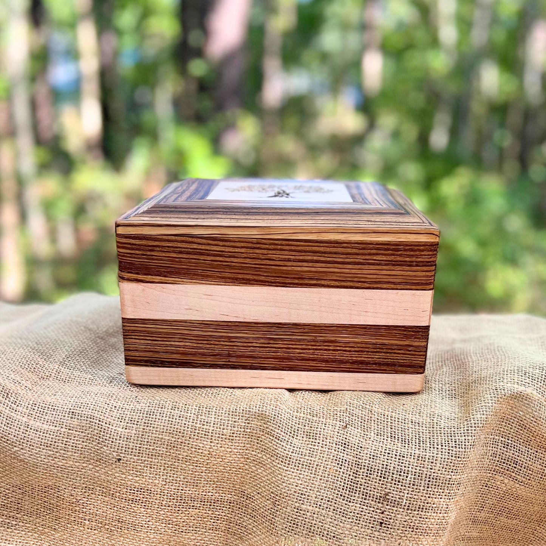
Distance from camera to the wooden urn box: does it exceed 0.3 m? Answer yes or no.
Yes
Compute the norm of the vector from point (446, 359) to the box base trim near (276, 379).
0.153 m
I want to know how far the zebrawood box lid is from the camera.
0.614 m
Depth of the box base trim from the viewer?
0.626 m
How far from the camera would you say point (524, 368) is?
0.624 m
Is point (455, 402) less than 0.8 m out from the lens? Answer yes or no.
Yes
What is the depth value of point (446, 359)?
0.686 m
